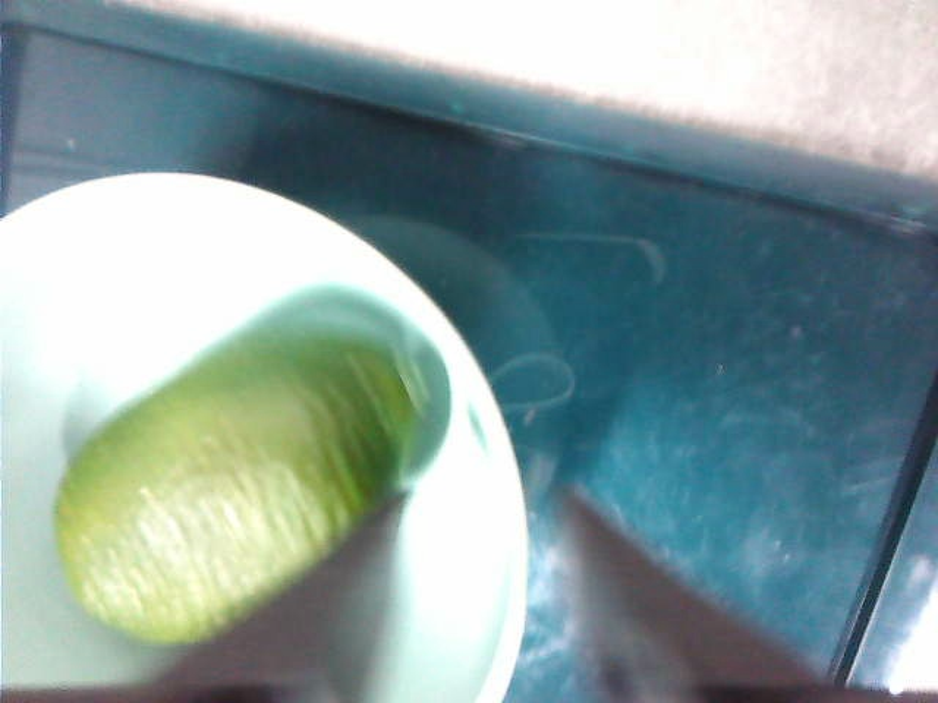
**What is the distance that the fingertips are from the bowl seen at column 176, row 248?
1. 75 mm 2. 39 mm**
1.

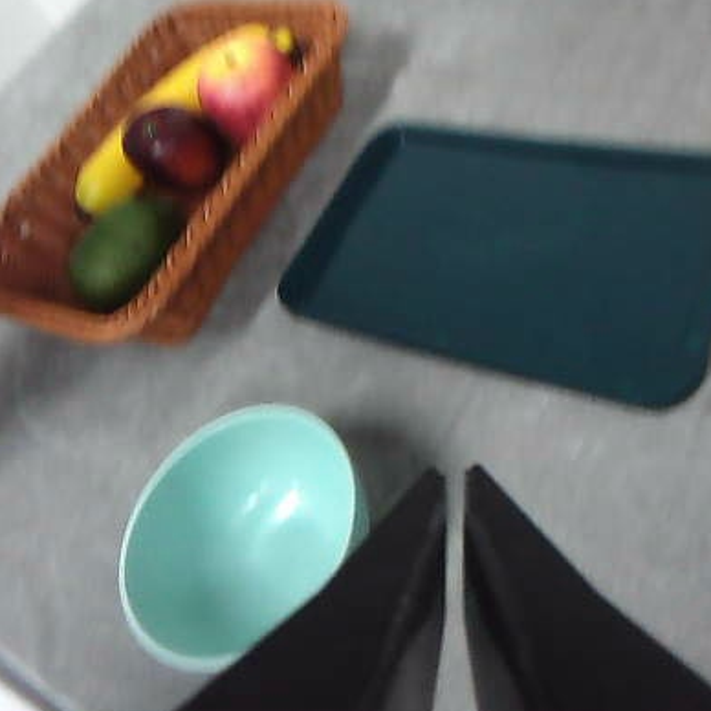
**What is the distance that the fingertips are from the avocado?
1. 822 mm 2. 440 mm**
2.

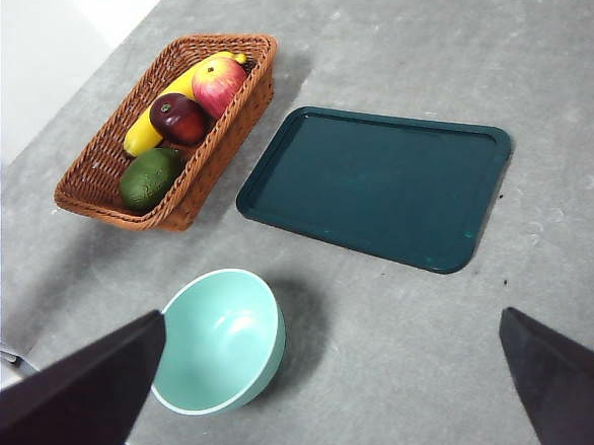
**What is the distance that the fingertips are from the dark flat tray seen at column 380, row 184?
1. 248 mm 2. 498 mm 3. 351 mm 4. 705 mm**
3.

